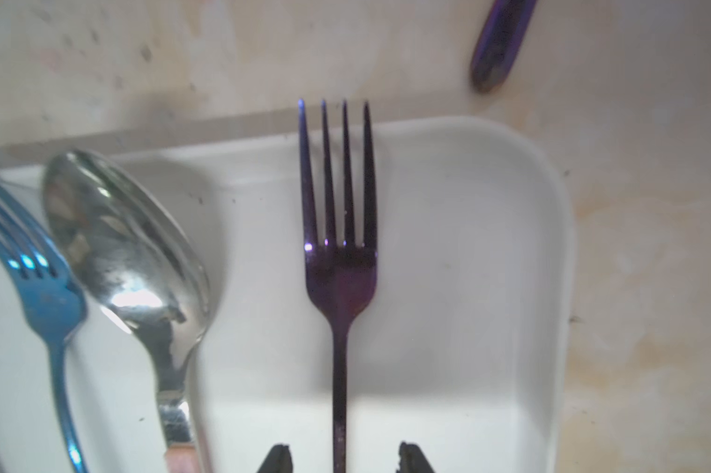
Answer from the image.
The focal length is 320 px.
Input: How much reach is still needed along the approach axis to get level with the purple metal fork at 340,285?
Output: The remaining forward travel before the fingers are even with the purple metal fork at 340,285 is 25 mm.
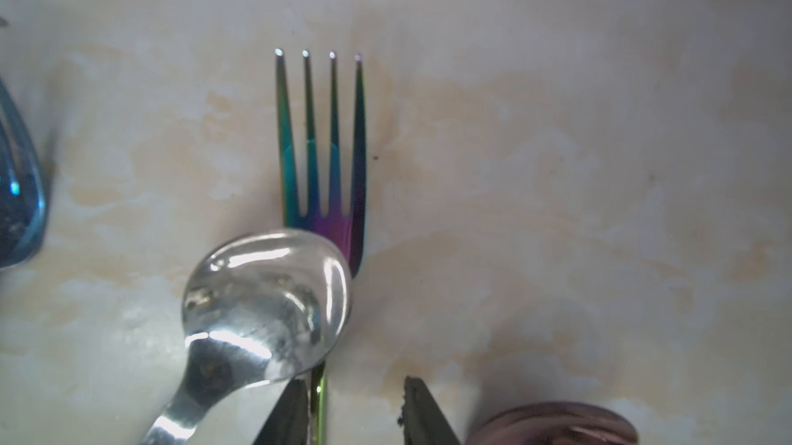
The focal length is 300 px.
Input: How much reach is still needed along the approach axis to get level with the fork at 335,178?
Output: The remaining forward travel before the fingers are even with the fork at 335,178 is 20 mm.
